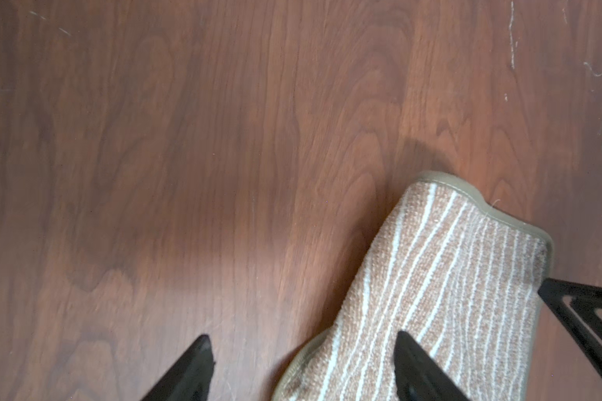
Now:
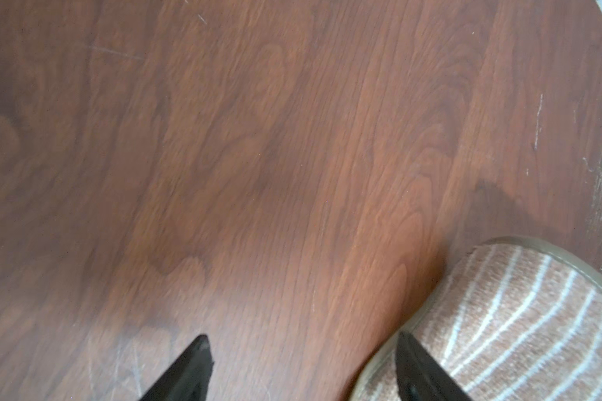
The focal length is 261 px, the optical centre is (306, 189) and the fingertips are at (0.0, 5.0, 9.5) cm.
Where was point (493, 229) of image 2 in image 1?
[469, 170]
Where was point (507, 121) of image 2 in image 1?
[468, 44]
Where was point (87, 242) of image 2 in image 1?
[4, 276]
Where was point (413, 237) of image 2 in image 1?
[365, 200]
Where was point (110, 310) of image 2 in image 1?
[43, 333]
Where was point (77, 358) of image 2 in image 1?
[22, 381]
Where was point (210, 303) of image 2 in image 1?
[143, 309]
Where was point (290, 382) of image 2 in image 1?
[249, 368]
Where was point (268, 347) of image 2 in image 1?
[216, 340]
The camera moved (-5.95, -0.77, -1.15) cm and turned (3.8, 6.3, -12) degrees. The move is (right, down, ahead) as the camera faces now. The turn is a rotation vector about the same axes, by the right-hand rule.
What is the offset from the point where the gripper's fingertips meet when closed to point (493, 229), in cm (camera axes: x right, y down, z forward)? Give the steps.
In image 1: (469, 170)
Lens distortion: small
Corrected for the turn = (469, 170) rotated by (-3.8, -6.3, 12) degrees = (431, 217)
Parallax in x = 431 − 493 = -62 px
Pixels from centre = 431 − 306 = 125 px
Depth = (focal length × move right − pixels from centre × move ahead) ÷ parallax = (261 × (-5.95) − 125 × (-1.15)) ÷ (-62) = (-1552.95 − (-143.75)) ÷ (-62) = -1409.2 ÷ (-62) = 22.7 cm
Right of the camera ≈ 16.3 cm
Down from the camera ≈ 3.2 cm
Offset = (right, down, depth) − fingertips = (16.3, 3.2, 22.7) − (0.0, 5.0, 9.5) = (16.3, -1.8, 13.2) cm
Between the fingers? no
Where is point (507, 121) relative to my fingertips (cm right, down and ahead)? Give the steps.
In image 1: (468, 44)
Lens distortion: small
Corrected for the turn = (468, 44) rotated by (-3.8, -6.3, 12) degrees = (449, 104)
Parallax in x = 449 − 507 = -58 px
Pixels from centre = 449 − 306 = 143 px
Depth = (focal length × move right − pixels from centre × move ahead) ÷ parallax = (261 × (-5.95) − 143 × (-1.15)) ÷ (-58) = (-1552.95 − (-164.45)) ÷ (-58) = -1388.5 ÷ (-58) = 23.9 cm
Right of the camera ≈ 18.5 cm
Down from the camera ≈ -6.0 cm
Offset = (right, down, depth) − fingertips = (18.5, -6.0, 23.9) − (0.0, 5.0, 9.5) = (18.5, -11.0, 14.4) cm
Between the fingers? no
